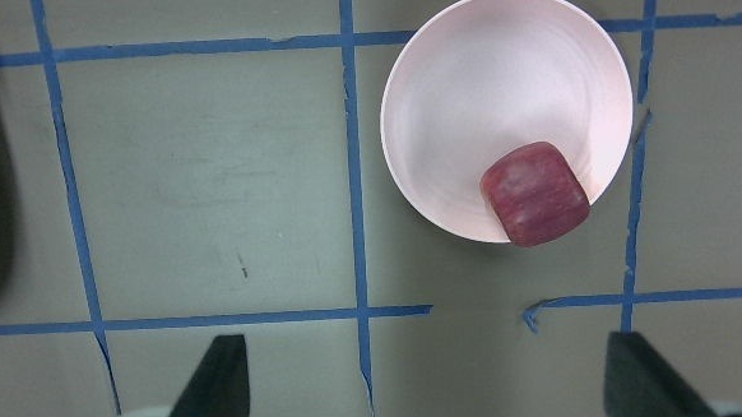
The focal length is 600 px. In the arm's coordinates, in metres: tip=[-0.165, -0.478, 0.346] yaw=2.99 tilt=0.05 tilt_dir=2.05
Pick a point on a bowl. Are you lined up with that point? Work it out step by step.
Bowl: pixel (513, 69)
Going straight down, the gripper lands at: (393, 150)
Error right in the image ≈ 0.097 m
Error up in the image ≈ 0.060 m
Image right, in the arm's axes = (cos(yaw), sin(yaw)) = (cos(2.99), sin(2.99)) = (-0.989, 0.151)
Image up, in the arm's axes = (-sin(yaw), cos(yaw)) = (-0.151, -0.989)
Move = error right × image right + error up × image up = 0.097 × (-0.989, 0.151) + 0.060 × (-0.151, -0.989) = (-0.105, -0.045) m
New position = tip + move = (-0.165, -0.478) + (-0.105, -0.045) = (-0.270, -0.523) m
Length of the move = √((-0.105)² + (-0.045)²) = 0.114 m
Lined up (within 0.02 m)? 0.114 ≥ 0.02, so no
